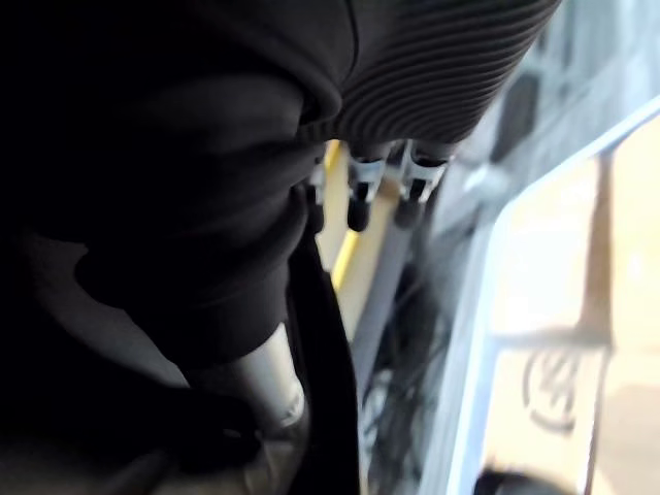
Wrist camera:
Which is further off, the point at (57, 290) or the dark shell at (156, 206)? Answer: The farther one is the point at (57, 290).
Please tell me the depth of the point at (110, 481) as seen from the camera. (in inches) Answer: The camera is 3.8in from the point at (110, 481).
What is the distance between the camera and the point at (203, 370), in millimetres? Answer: 88mm from the camera.
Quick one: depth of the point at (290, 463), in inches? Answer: Somewhere near 4.5in.
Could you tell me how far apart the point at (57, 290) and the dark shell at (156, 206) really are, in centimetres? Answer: About 9.5cm, straight-line.
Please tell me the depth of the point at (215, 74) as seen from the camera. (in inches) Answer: The point at (215, 74) sits about 1.8in away.
